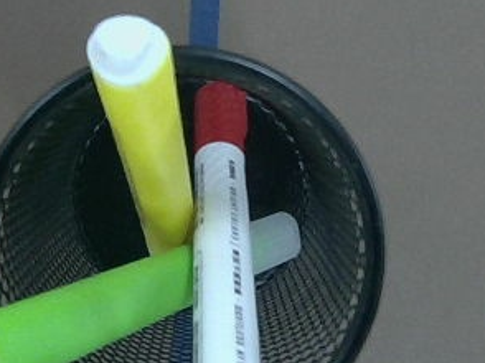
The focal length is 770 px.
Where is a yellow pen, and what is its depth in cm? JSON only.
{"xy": [129, 51], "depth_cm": 14.4}
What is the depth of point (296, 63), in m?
0.262
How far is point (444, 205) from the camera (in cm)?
26.4
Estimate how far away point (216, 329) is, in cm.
16.8
